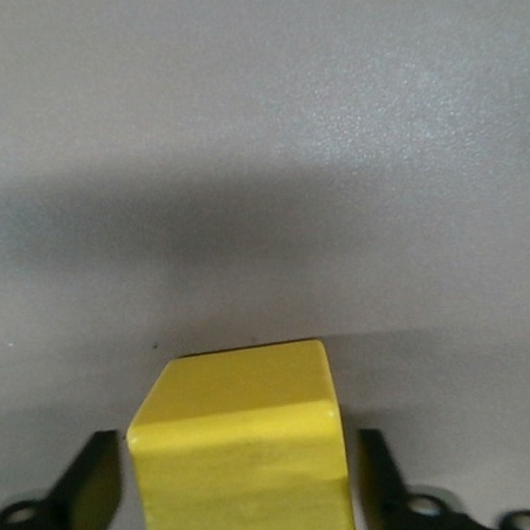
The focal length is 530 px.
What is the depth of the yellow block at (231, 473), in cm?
13.0
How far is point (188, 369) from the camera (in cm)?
16.2
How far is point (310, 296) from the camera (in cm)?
16.9
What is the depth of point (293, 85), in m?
0.159
